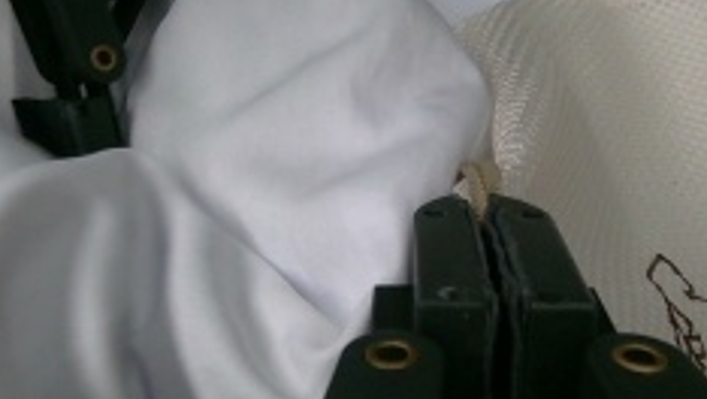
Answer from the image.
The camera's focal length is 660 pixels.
Operator: If I'm looking through this camera, how far away is the white garment at pixel <270, 140>? Measure in centimeters.
Robot: 16.6 cm.
Operator: If I'm looking through this camera, how far away is the point at <539, 397>? Measure in centimeters.
Robot: 7.6 cm.
Operator: If I'm looking through this camera, how far away is the point at <324, 92>? Measure in centimeters.
Robot: 16.5 cm.
Operator: If I'm looking through this camera, how far away is the point at <690, 349>? Measure in centimeters.
Robot: 19.7 cm.
Operator: If I'm looking through this camera, how far away is the point at <86, 294>? Measure in centimeters.
Robot: 14.3 cm.
Operator: If I'm looking through this camera, how far away is the point at <336, 107>? Measure in centimeters.
Robot: 16.5 cm.
Operator: At what distance from the camera does the point at <690, 146> appear? Measure in centimeters.
Robot: 22.7 cm.
